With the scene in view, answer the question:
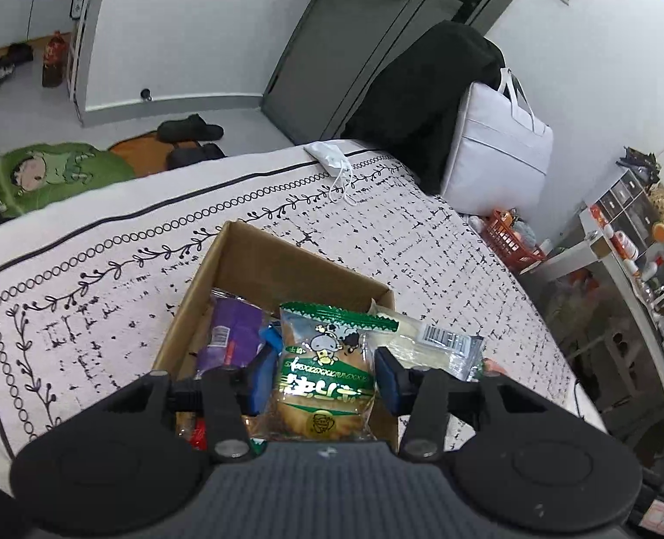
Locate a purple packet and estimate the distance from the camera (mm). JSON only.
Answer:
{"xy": [233, 330], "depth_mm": 237}

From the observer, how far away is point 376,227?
483 mm

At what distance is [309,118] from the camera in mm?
1351

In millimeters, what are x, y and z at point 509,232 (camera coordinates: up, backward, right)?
(78, -590, 366)

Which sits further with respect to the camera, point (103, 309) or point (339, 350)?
point (103, 309)

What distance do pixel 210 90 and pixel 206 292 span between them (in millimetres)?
1362

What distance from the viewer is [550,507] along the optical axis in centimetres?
3.4

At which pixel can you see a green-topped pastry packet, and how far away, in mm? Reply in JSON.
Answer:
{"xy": [324, 369], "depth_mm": 128}

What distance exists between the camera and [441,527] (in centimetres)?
3.7

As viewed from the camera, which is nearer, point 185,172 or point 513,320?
point 185,172

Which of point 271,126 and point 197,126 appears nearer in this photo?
point 197,126

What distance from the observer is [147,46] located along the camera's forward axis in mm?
832

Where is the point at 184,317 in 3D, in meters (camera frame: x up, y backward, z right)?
(-0.030, -0.187, -0.093)

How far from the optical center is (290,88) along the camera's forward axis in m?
1.36

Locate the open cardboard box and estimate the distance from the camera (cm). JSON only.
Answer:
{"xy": [252, 256], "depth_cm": 26.3}

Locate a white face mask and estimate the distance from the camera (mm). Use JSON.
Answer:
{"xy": [326, 154], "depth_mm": 495}

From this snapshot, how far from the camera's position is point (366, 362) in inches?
5.25

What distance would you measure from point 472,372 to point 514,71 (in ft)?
3.44

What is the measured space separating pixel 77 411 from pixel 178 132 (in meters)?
1.12

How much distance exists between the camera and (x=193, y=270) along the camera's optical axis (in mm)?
309

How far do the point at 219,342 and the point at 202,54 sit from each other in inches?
52.19
